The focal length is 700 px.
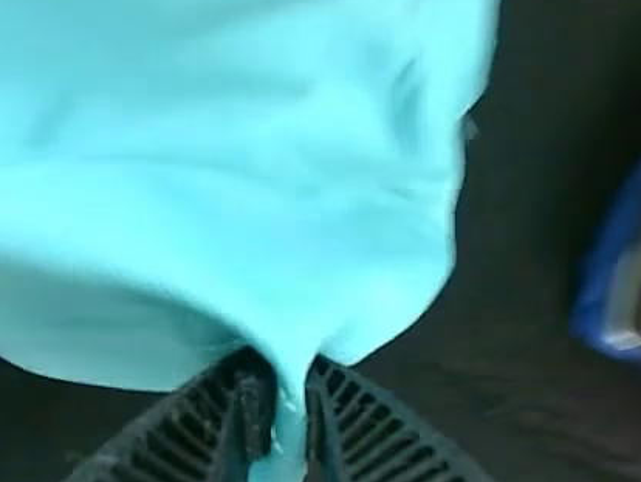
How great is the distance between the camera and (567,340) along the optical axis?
25.9 cm

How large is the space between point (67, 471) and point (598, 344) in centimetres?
19.2

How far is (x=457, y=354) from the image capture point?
254 millimetres

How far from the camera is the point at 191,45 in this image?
23.3 cm

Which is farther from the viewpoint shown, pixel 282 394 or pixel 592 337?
pixel 592 337

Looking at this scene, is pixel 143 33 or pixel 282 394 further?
pixel 143 33

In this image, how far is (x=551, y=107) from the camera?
27.0cm

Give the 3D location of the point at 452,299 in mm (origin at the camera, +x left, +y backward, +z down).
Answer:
(-49, -257, 22)

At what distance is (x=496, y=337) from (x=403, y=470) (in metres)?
0.17

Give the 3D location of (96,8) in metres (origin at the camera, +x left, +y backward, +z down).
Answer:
(0.073, -0.233, -0.075)

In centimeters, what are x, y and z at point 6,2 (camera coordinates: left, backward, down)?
(10.0, -22.9, -7.6)

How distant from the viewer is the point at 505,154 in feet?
0.87

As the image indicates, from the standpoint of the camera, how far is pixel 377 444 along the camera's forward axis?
0.10 m

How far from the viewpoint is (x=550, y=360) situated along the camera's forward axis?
25.8cm

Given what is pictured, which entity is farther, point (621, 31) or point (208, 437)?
point (621, 31)

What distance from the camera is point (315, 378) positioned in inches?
4.83

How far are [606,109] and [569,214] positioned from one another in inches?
1.79

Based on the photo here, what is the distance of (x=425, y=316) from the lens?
254mm

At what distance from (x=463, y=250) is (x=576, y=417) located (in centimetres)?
7.5

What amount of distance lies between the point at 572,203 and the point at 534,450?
9.4cm
